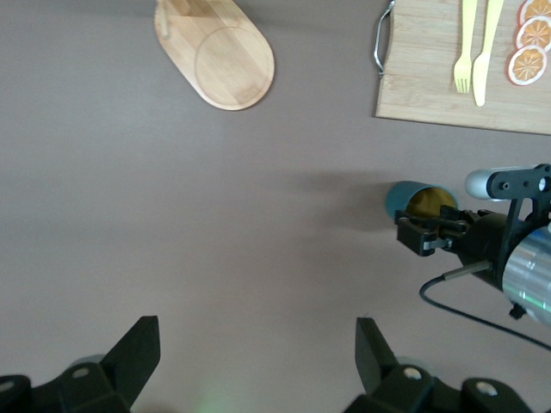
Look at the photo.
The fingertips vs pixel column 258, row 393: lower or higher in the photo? higher
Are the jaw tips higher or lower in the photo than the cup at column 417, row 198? lower
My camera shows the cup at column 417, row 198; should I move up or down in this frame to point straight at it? up
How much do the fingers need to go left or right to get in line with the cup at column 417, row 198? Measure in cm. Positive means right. +23.3
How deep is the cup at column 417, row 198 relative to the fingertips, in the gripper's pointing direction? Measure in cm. 37.4
